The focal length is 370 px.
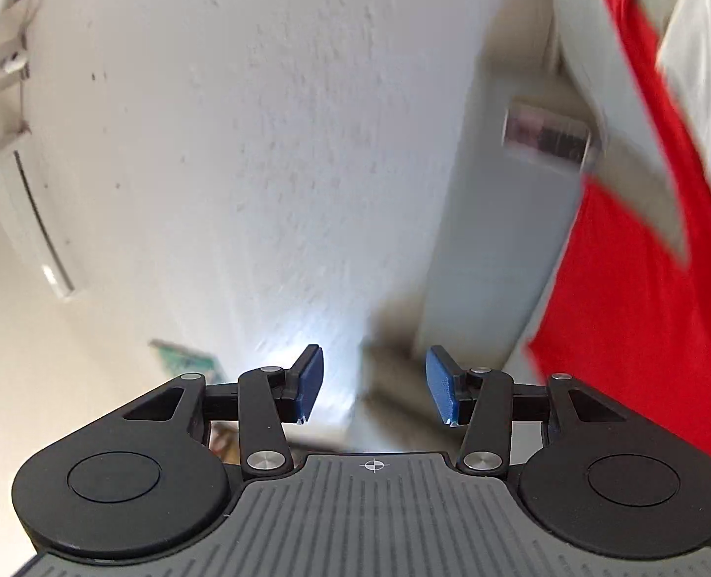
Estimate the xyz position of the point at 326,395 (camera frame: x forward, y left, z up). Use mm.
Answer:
(1613, 132, -485)

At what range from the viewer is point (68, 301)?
160.1cm

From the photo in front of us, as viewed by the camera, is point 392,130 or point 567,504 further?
point 392,130

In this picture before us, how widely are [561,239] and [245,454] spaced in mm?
723

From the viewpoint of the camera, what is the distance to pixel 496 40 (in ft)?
1.85

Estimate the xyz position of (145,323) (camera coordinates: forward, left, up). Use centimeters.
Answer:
(152.7, 98.8, -17.3)

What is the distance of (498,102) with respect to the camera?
562 millimetres

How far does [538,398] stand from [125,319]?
1.90 metres

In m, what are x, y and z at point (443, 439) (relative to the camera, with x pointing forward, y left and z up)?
(1.051, -0.265, -0.470)

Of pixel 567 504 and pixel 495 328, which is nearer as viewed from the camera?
pixel 567 504

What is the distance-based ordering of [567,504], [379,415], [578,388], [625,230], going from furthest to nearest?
[379,415] → [625,230] → [578,388] → [567,504]

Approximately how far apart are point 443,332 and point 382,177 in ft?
1.53

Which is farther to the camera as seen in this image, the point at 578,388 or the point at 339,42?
the point at 339,42

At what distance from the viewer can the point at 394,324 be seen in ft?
3.91

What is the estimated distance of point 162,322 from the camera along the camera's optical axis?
58.31 inches

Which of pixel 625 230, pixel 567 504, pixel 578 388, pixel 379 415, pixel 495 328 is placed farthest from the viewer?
pixel 379 415

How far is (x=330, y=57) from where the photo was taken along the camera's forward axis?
26.02 inches

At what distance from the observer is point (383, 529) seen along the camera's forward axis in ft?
0.14

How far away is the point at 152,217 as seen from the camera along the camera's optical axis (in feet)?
3.51

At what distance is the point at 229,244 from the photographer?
3.556 feet

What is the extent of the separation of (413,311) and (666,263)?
84.0cm

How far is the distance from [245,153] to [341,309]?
22.63 inches

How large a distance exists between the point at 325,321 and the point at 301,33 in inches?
35.28
